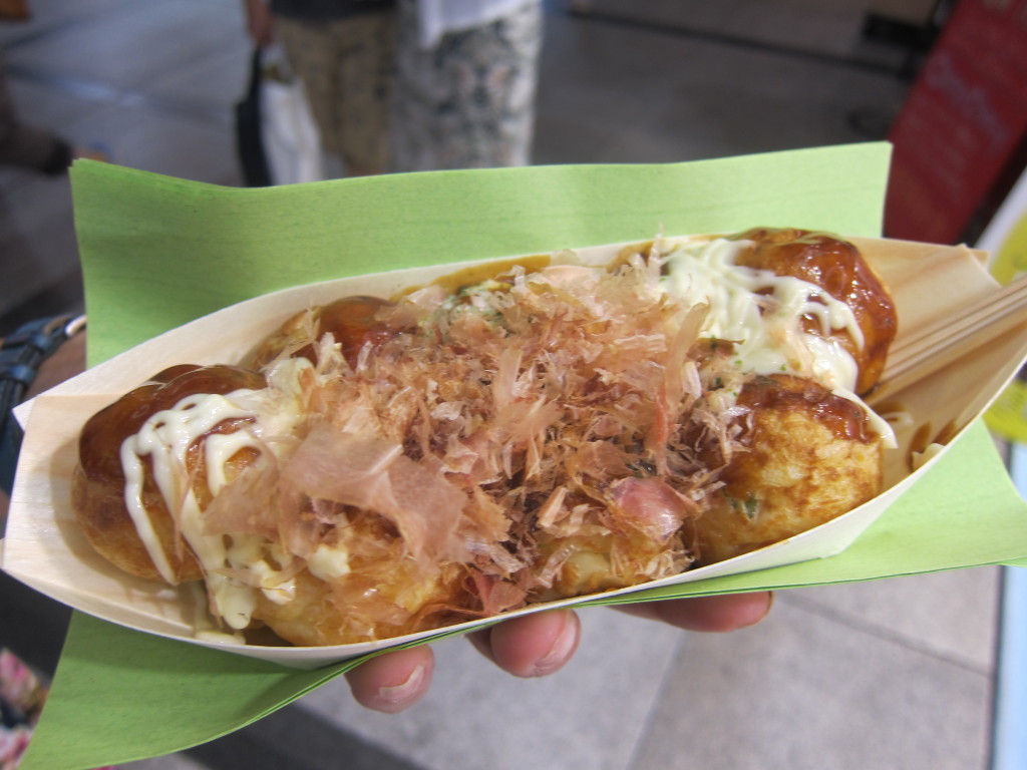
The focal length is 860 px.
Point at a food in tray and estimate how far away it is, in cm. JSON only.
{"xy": [504, 437], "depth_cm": 17.4}
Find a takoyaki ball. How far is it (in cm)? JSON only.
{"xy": [111, 473], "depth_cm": 16.9}
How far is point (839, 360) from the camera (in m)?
0.196
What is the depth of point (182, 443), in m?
0.167
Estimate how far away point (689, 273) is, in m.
0.204
